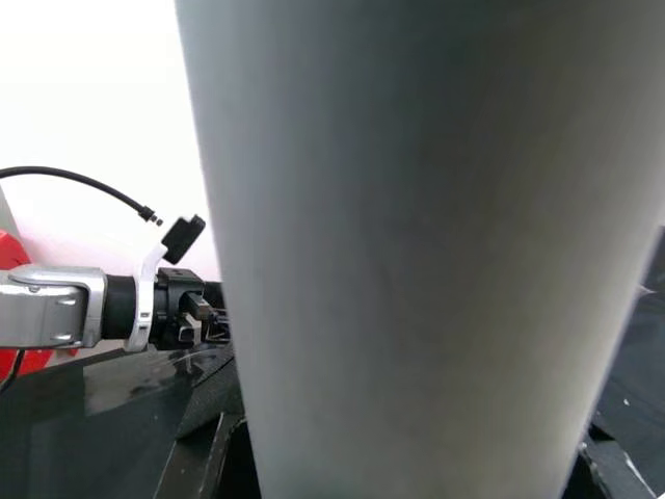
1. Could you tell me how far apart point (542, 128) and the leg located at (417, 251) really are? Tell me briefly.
0.017 m
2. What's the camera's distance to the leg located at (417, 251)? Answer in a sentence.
I'd say 0.045 m.
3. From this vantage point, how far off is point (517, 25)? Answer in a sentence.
Point (517, 25) sits about 0.038 m away.
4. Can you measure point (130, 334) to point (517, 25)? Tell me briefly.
0.300 m
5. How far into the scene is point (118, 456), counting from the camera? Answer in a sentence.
The camera is 0.291 m from point (118, 456).
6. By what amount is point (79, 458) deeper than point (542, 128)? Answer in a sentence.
Point (79, 458) is farther by 0.248 m.
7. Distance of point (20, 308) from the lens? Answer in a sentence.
Its depth is about 0.254 m.
